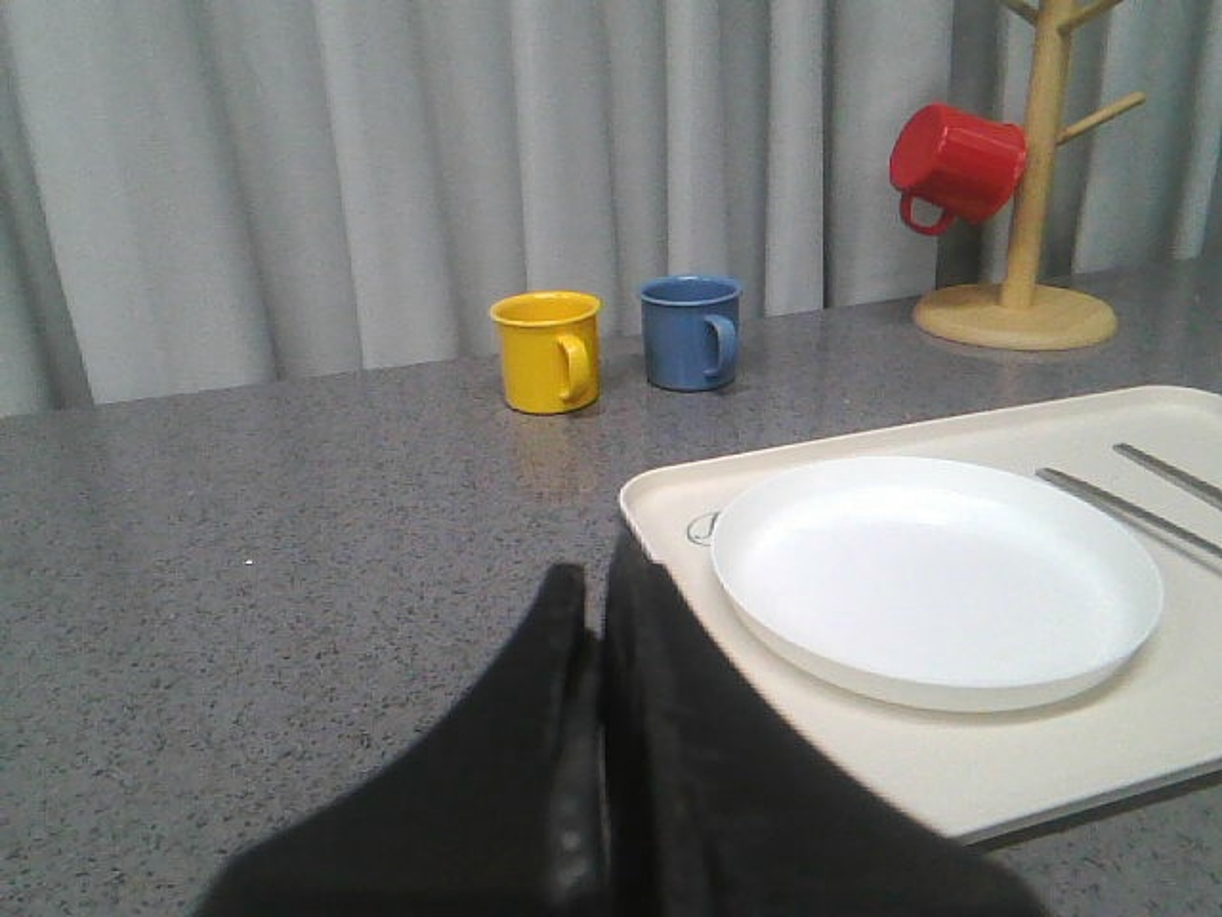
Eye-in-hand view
I need the width of the red mug located at (957, 161).
a) 9 centimeters
b) 4 centimeters
a

Of the wooden mug tree located at (1016, 314) and the tray located at (978, 774), which has the smaller depth?
a) the wooden mug tree
b) the tray
b

How much distance lies between the red mug located at (957, 161) and the tray located at (978, 774), point to point?
a) 35 centimeters
b) 48 centimeters
b

